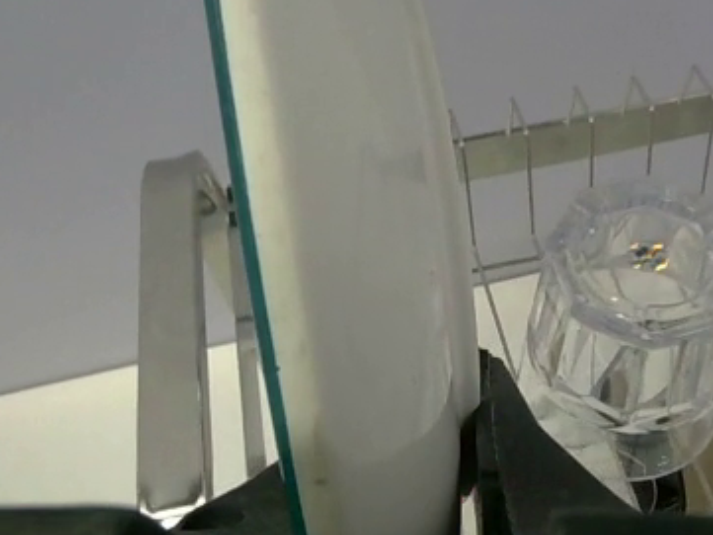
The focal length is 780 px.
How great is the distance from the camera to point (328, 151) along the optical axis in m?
0.082

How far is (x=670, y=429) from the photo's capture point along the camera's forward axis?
0.263 m

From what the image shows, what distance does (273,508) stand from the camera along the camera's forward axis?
8.0 centimetres

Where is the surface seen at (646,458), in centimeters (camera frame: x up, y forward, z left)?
(-7.2, 27.6, -10.8)

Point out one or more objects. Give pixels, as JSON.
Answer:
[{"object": "wires", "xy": [708, 160]}]

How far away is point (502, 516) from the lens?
0.073m

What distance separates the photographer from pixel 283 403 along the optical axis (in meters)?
0.072

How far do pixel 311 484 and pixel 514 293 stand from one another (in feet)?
2.305

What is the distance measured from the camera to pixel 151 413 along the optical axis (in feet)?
0.823

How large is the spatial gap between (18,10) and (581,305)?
40.5 centimetres

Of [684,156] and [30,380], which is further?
[30,380]

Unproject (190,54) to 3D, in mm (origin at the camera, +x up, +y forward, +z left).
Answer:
(140, 531, 107)

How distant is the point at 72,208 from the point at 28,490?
268 mm

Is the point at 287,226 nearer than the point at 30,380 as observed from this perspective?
Yes

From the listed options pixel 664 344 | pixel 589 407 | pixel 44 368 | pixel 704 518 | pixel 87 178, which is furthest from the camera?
pixel 44 368

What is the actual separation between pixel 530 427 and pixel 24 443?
2.405ft

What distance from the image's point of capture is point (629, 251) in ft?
0.807

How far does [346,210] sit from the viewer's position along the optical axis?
84 millimetres
